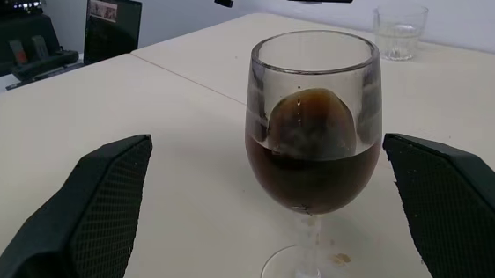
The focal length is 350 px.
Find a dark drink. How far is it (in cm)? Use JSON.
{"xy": [313, 178], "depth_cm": 16.4}
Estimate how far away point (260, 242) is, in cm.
27.6
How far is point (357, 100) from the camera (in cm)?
15.3
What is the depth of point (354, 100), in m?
0.15
